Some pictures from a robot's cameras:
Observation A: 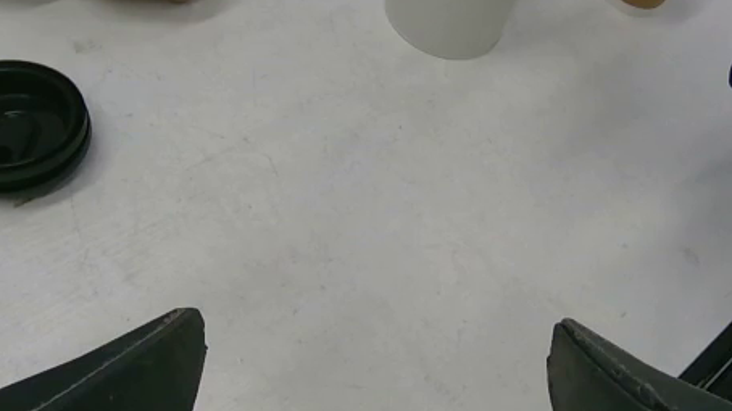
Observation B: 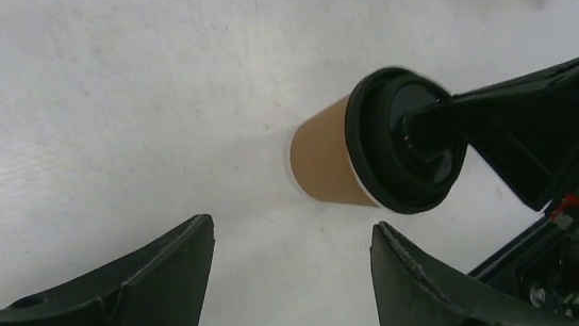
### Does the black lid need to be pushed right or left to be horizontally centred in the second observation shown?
left

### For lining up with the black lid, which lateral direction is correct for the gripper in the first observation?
left

